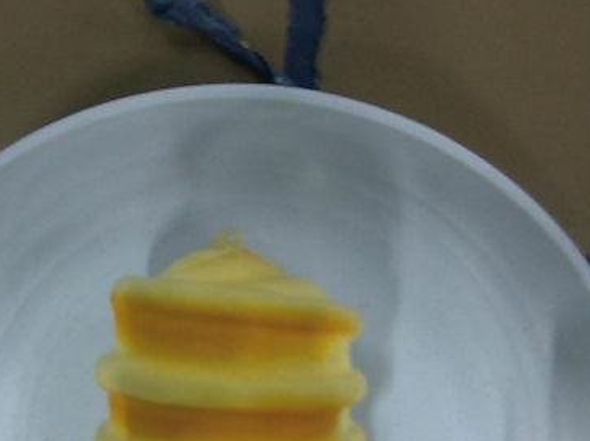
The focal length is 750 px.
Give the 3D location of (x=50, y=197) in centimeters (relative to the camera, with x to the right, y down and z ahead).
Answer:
(-6.4, -0.6, 19.4)

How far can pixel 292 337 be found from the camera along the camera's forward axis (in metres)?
0.170

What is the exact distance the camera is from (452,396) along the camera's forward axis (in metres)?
0.214

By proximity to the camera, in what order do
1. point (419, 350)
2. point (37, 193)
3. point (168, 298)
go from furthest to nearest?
point (419, 350)
point (37, 193)
point (168, 298)

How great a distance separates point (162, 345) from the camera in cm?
16.7

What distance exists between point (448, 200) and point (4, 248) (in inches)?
4.63

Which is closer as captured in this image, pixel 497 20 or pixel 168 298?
pixel 168 298

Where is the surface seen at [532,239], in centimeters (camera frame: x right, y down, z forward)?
(5.7, 0.5, 18.8)

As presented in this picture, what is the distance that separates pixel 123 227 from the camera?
8.09 inches

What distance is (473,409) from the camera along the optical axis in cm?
21.3

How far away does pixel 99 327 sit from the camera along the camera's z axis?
0.690 ft

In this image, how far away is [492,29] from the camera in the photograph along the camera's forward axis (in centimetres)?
20.6

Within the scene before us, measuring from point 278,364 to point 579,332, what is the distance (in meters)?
0.079

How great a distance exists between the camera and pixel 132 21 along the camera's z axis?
203 millimetres

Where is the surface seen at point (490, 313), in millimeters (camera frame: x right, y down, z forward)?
(51, 25, 203)

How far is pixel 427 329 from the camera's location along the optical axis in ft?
0.691

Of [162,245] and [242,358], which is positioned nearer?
[242,358]

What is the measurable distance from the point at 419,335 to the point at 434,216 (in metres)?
0.037

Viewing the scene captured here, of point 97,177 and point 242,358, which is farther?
point 97,177

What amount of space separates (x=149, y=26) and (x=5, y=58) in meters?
0.041

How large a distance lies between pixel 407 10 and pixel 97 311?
0.118 meters

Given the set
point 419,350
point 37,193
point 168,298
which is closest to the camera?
point 168,298

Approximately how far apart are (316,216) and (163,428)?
0.072 m
